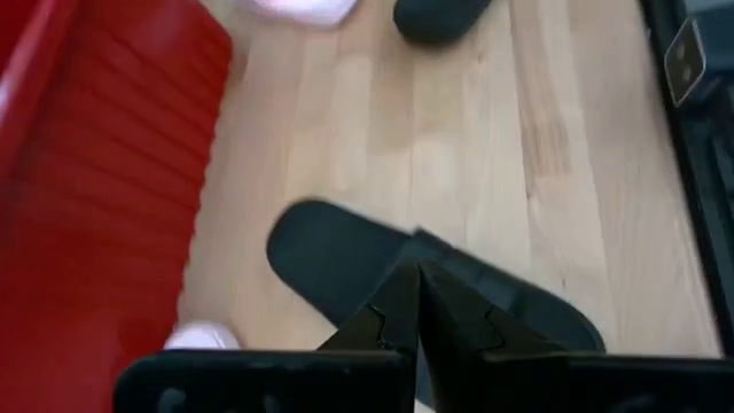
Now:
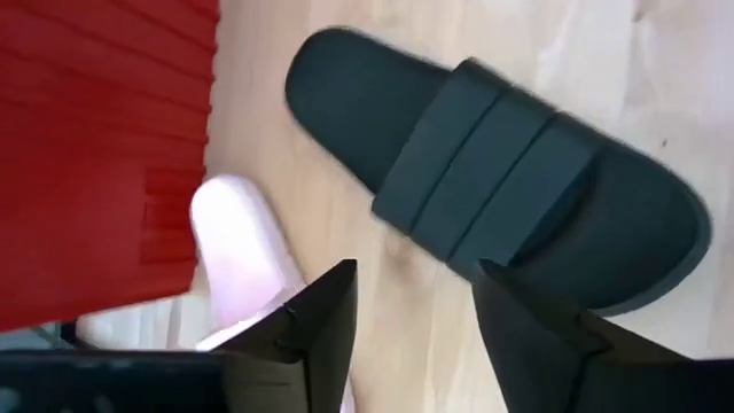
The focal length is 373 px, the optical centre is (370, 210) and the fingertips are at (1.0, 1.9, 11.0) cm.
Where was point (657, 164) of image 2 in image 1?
[561, 299]
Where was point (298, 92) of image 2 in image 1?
[279, 249]
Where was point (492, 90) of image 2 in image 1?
[439, 251]
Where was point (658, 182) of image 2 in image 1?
[563, 312]
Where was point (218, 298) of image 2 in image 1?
out of view
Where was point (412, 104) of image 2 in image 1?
[377, 258]
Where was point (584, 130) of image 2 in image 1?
[505, 278]
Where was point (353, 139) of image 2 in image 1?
[327, 287]
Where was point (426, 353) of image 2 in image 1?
out of view
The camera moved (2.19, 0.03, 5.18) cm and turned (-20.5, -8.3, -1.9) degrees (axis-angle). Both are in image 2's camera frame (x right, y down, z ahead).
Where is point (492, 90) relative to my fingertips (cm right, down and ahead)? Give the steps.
Match in image 1: (439, 251)
Lens distortion: small, but the parallax is too slight for a reliable depth
Depth: about 17.7 cm
Right of the camera = (x - centre x) * depth / focal length = (492 - 370) * 17.7 / 373 = 5.8 cm
Down from the camera = (y - centre y) * depth / focal length = (90 - 210) * 17.7 / 373 = -5.7 cm
From the fingertips = (right, down, depth) - fingertips = (5.8, -5.7, 17.7) - (1.0, 1.9, 11.0) = (4.8, -7.6, 6.7) cm
If I closed now, would that point be between the fingertips? no
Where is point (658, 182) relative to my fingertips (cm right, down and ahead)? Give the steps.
Match in image 1: (563, 312)
Lens distortion: small
With the camera's turn undone = (563, 312) rotated by (20.5, 8.3, 1.9) degrees = (627, 186)
Parallax in x = 627 - 658 = -31 px
Pixels from centre = 627 - 370 = 257 px
Depth = (focal length * move right - pixels from centre * move ahead) / parallax = (373 * 2.19 - 257 * 5.18) / (-31) = (816.87 - 1331.26) / (-31) = -514.39 / (-31) = 16.6 cm
Right of the camera: about 13.1 cm
Down from the camera: about -1.2 cm
From the fingertips = (right, down, depth) - fingertips = (13.1, -1.2, 16.6) - (1.0, 1.9, 11.0) = (12.1, -3.1, 5.6) cm
If I closed now, would that point be between the fingertips? no
